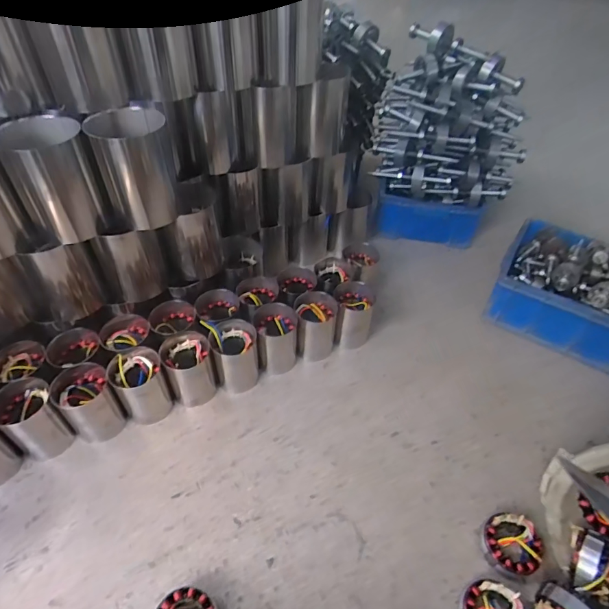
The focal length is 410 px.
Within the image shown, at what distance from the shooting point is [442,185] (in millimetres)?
1041

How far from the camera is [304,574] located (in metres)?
0.617

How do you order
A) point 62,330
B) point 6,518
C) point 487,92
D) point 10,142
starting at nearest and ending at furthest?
point 10,142
point 6,518
point 62,330
point 487,92

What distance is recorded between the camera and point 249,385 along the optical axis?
0.845 m

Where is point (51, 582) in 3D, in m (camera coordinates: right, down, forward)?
(-0.373, 0.411, 0.604)

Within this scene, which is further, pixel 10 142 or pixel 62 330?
pixel 62 330

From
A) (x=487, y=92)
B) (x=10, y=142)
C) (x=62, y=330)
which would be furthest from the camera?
(x=487, y=92)

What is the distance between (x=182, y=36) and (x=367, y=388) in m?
0.721

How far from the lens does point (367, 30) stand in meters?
1.041

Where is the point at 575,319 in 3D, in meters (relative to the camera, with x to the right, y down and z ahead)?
(0.557, 0.032, 0.839)

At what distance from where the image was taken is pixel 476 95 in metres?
0.984

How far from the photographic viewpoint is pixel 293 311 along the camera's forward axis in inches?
32.68

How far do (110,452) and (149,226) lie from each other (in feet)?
1.366

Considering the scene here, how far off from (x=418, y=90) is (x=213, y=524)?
101.8 centimetres

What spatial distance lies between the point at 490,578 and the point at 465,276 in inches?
28.26

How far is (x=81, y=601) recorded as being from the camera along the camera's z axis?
59.1cm

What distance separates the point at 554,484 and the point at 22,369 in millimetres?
899

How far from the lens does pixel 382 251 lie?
119.6 centimetres

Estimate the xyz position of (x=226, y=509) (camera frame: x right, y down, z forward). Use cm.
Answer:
(-13.0, 34.2, 68.2)

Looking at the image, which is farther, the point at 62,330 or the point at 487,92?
the point at 487,92

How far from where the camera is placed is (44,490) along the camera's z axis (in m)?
0.694

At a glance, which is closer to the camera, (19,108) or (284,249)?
(19,108)

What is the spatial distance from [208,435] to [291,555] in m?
0.251
